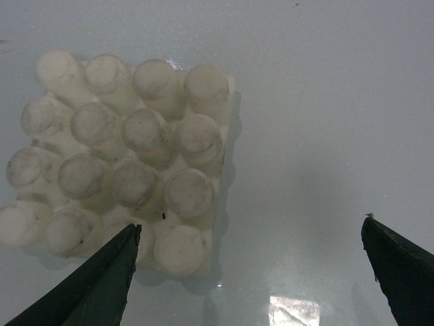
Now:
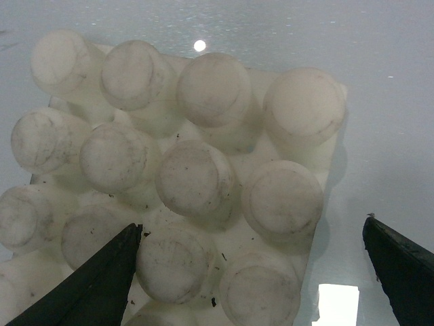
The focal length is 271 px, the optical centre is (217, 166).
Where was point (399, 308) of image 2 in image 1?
on the gripper
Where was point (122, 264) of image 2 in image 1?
on the gripper
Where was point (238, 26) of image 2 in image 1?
[169, 46]
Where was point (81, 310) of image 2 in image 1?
on the gripper
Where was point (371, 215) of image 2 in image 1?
on the gripper
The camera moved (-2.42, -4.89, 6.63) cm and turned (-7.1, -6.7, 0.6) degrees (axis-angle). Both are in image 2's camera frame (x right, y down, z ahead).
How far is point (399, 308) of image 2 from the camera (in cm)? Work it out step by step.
Same point in image 1: it moves with the camera, so can't triangulate
Depth ≈ 8.3 cm
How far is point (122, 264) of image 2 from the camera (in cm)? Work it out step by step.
Same point in image 1: it moves with the camera, so can't triangulate
Depth ≈ 8.5 cm
